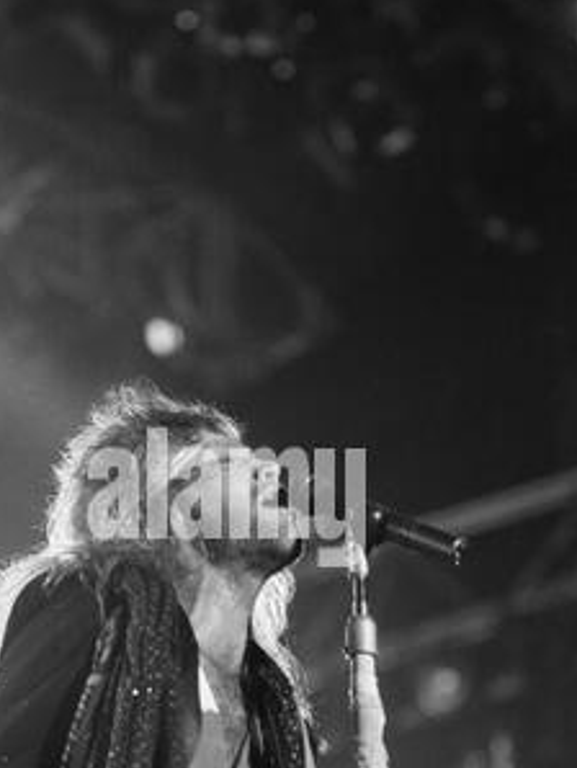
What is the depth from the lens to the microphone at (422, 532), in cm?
290.4
